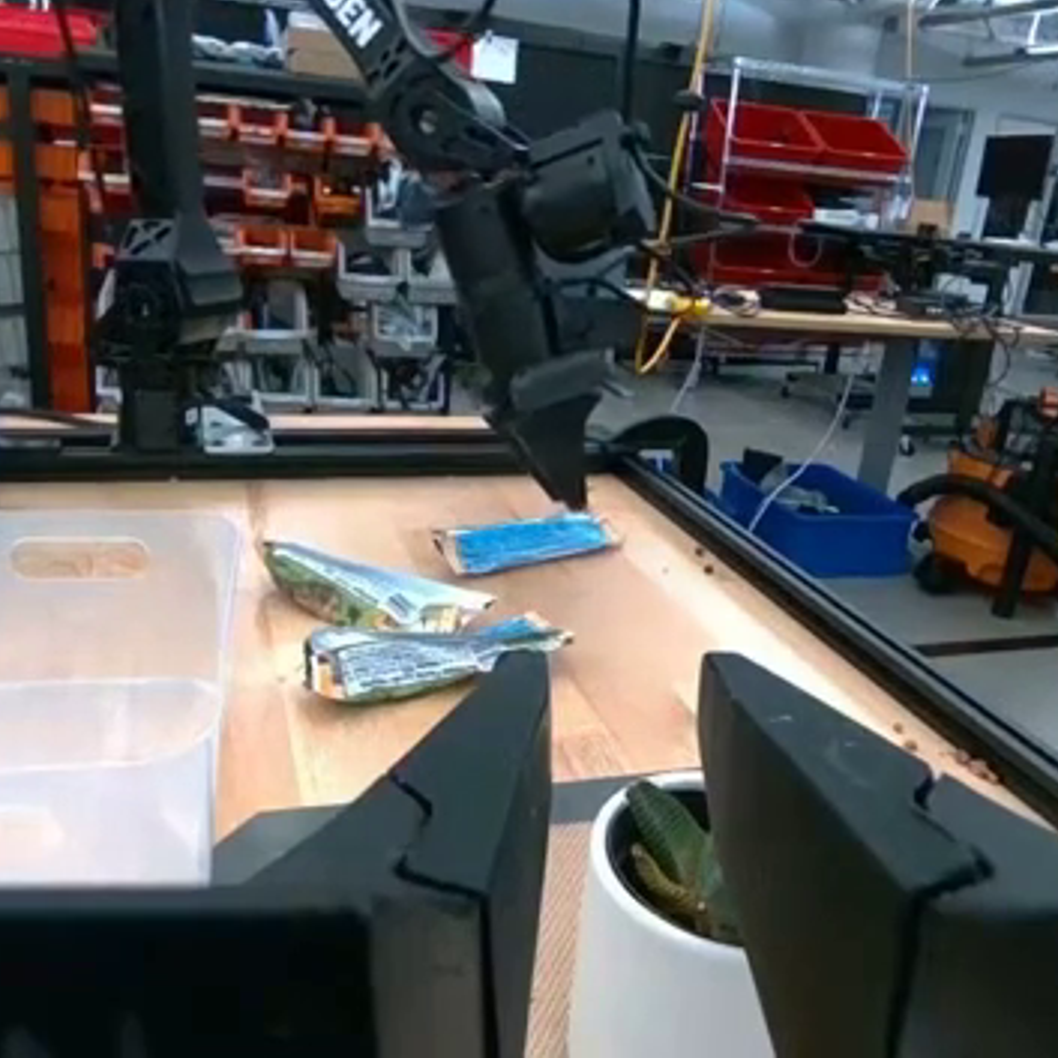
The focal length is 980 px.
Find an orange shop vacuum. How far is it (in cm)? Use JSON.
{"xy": [1023, 490], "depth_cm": 263.0}
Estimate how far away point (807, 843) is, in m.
0.076
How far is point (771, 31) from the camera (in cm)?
490.1
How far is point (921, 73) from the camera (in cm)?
501.5
